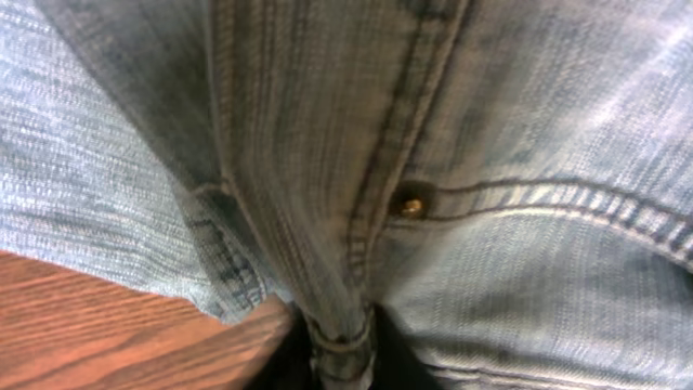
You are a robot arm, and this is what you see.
Depth comparison between point x=166, y=345 and point x=380, y=353: which is farther?
a: point x=166, y=345
b: point x=380, y=353
a
What distance separates point x=510, y=270 from the camera?
a: 221 mm
b: 125 mm
b
Depth to point x=79, y=258, please.
a: 107 mm
b: 18 mm
c: 59 mm
d: 33 mm
a
Looking at this photo, what's the depth of point x=208, y=94?
a: 172 mm
b: 47 mm
c: 90 mm
d: 25 mm
c
Give the 3D distance separating point x=510, y=270 and point x=208, y=94.
a: 114 mm
b: 28 mm
c: 57 mm
a
Does point x=209, y=166 fall at a range of less than 60 mm from the camera?
a: Yes
b: No
b
